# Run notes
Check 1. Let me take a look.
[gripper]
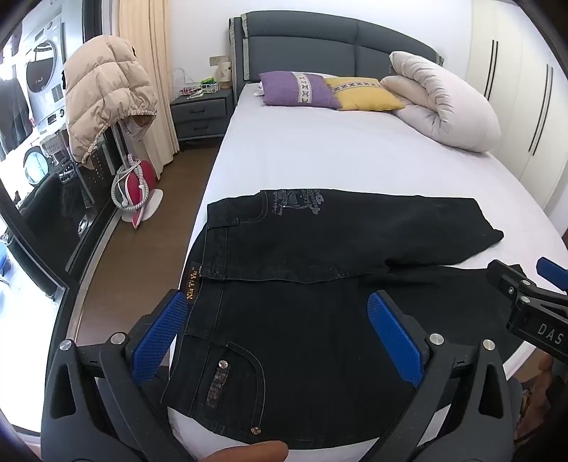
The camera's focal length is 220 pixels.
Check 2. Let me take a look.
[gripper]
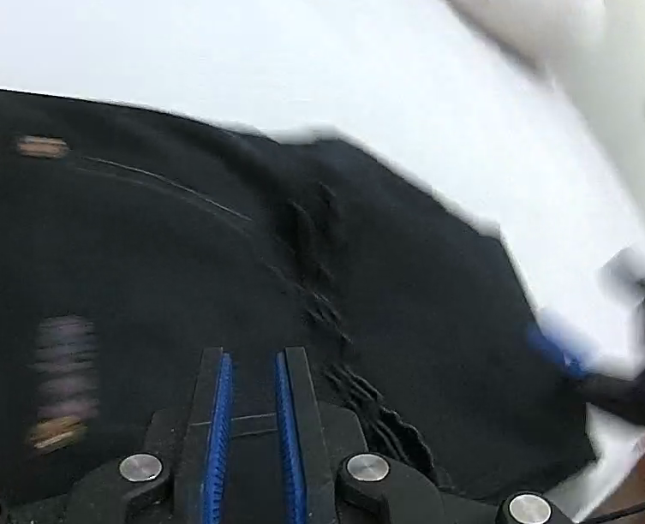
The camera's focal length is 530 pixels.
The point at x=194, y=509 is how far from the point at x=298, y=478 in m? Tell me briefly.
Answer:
About 0.02 m apart.
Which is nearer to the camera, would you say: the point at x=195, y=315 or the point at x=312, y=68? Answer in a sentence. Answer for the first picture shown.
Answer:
The point at x=195, y=315 is the nearer one.
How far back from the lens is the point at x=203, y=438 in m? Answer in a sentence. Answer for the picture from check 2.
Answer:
I'd estimate 0.09 m.
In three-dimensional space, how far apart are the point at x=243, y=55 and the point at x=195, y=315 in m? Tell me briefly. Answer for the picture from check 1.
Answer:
Around 1.95 m.
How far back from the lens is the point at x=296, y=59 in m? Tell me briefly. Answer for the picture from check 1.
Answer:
1.40 m from the camera.
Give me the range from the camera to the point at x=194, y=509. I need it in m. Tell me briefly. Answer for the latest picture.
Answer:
About 0.08 m from the camera.
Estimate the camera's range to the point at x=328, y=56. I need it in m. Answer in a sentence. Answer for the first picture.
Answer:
The point at x=328, y=56 sits about 1.37 m away.
